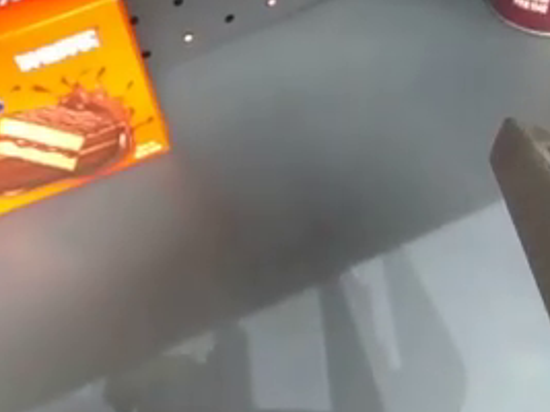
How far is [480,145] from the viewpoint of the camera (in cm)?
33.7

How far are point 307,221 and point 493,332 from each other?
0.089 metres

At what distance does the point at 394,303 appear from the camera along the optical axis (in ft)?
0.966

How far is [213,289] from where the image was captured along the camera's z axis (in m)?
0.304

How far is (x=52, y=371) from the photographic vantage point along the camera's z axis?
0.939ft

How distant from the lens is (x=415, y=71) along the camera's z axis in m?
0.366

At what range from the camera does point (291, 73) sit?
0.372m

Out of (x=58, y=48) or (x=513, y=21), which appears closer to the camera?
(x=58, y=48)

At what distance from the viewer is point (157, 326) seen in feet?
0.968

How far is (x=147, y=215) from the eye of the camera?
1.074ft

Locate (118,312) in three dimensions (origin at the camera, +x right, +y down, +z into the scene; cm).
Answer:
(-7.0, 4.7, 30.0)

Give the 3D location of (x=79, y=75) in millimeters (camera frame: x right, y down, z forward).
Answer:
(-85, -57, 288)

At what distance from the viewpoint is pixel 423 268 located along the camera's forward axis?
0.994 ft

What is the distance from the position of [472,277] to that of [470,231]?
0.022 meters

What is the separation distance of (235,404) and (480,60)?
21.5cm

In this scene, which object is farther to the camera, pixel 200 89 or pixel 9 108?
pixel 200 89

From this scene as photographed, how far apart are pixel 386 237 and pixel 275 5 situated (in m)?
0.151

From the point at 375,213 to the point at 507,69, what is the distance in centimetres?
11.0

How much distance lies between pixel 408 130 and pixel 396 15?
8.3 cm

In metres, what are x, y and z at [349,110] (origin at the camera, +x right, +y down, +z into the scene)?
(0.036, -0.048, 0.354)

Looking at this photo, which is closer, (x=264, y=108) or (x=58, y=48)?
(x=58, y=48)
